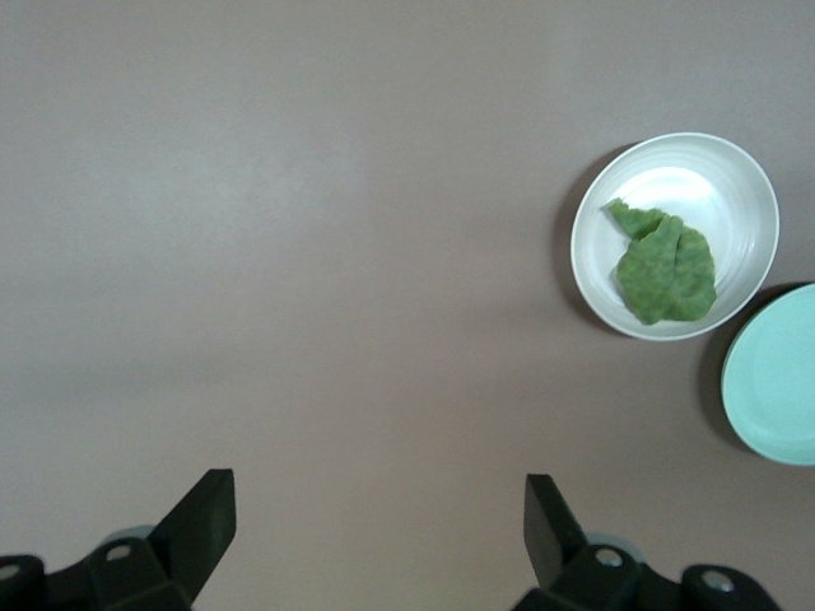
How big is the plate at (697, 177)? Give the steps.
Physical size ~ 19.9 cm
Edge pixels: (597, 314), (753, 158)
Size in the image = sqrt((753 - 597)**2 + (314 - 158)**2) = 221 px
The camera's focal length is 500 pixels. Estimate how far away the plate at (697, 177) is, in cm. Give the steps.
Distance = focal length * physical size / size in the image = 500 * 19.9 / 221 = 45.0 cm
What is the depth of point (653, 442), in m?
0.55
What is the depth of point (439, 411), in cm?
53.9
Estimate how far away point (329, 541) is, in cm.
57.6
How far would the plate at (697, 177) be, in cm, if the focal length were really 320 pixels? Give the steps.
Distance = focal length * physical size / size in the image = 320 * 19.9 / 221 = 28.8 cm
